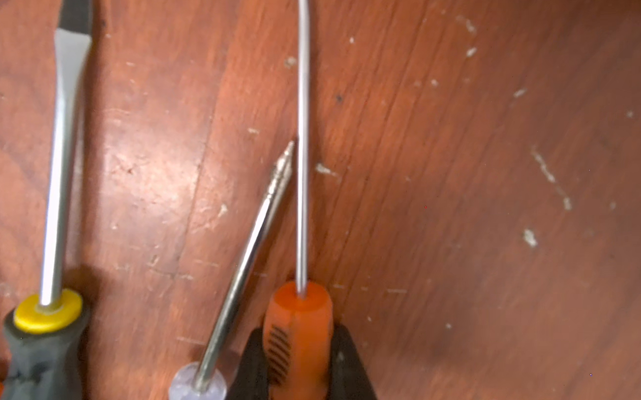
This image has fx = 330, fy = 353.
The z-distance from the camera to the point at x=184, y=170 is 8.2 centimetres.
The distance from the point at x=214, y=41 to the point at x=172, y=247 is 5.2 centimetres.
The distance between the lens and the point at x=172, y=247 is 9.0 centimetres.
